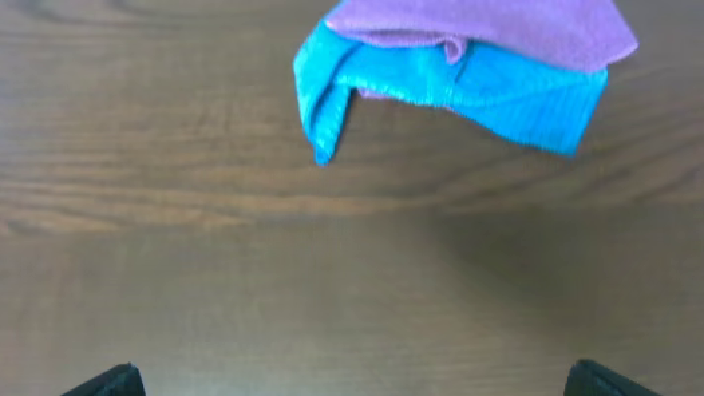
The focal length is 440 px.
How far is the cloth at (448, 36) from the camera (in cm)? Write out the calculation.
True size ≈ 20.9 cm
Edge pixels: (343, 36), (633, 36)
Apparent size = 633 - 343 = 290 px
Depth = focal length · true size / apparent size = 440 · 20.9 / 290 = 31.7 cm
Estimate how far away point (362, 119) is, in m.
0.354
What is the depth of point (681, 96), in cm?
33.7
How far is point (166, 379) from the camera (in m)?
0.301
